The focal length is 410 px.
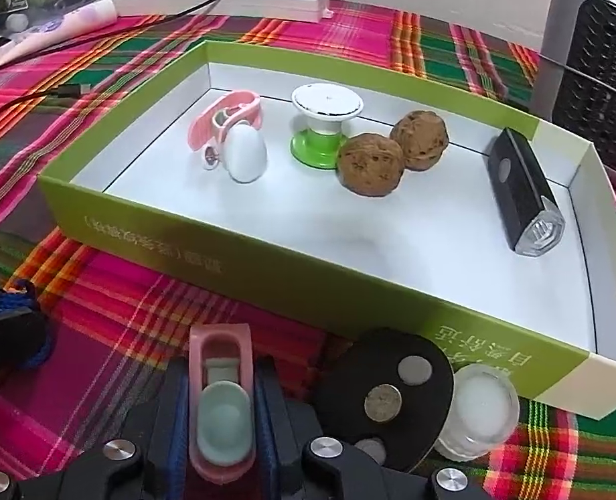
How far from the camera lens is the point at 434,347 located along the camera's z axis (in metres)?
0.11

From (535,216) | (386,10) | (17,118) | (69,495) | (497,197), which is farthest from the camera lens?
(386,10)

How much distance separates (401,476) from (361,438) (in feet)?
0.10

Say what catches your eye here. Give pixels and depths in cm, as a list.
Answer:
- pink clip-like case (220, 407): 9.8 cm
- green box (313, 278): 12.1 cm
- black disc (387, 392): 10.2 cm

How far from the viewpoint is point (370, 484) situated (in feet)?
0.23

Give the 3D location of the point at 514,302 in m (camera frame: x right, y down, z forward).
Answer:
(0.088, 0.020, 0.156)

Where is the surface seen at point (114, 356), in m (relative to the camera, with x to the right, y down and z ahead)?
(-0.065, 0.037, 0.126)

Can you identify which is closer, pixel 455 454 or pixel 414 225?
pixel 455 454

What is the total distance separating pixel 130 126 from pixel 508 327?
0.18m

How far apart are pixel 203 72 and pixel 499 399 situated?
0.758 ft

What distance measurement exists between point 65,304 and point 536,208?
19.7 centimetres

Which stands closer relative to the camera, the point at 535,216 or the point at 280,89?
the point at 535,216

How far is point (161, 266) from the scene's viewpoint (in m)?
0.14

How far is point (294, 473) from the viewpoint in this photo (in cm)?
7.3

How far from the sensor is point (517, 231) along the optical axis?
17.0 cm

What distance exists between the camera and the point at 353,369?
0.12 m

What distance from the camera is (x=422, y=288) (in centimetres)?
15.7

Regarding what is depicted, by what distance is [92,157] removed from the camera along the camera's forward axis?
0.523 ft
